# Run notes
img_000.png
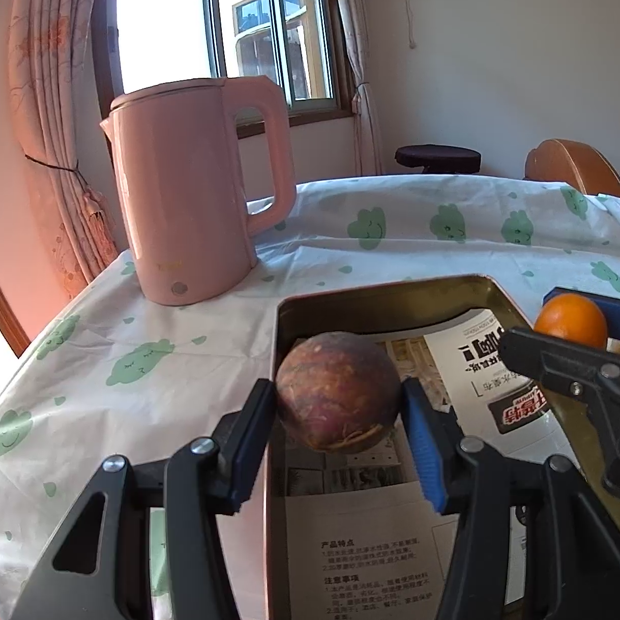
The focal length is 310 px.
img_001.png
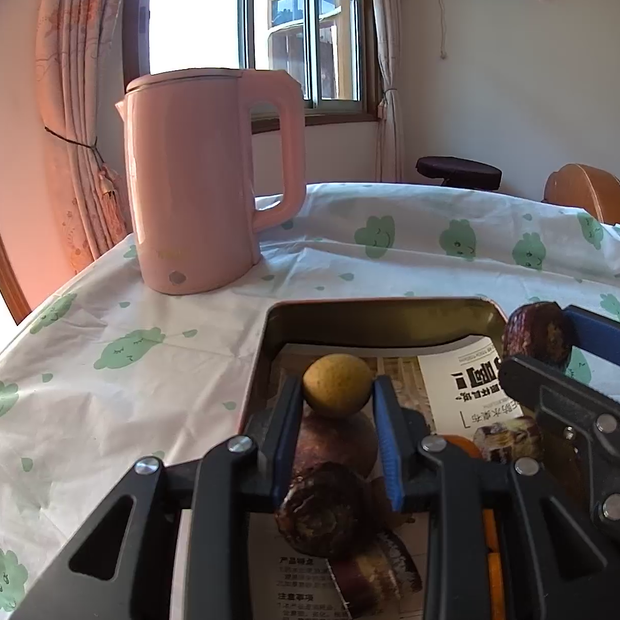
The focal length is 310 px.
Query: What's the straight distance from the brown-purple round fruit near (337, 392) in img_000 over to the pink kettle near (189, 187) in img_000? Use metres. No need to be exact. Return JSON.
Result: {"answer_m": 0.24}
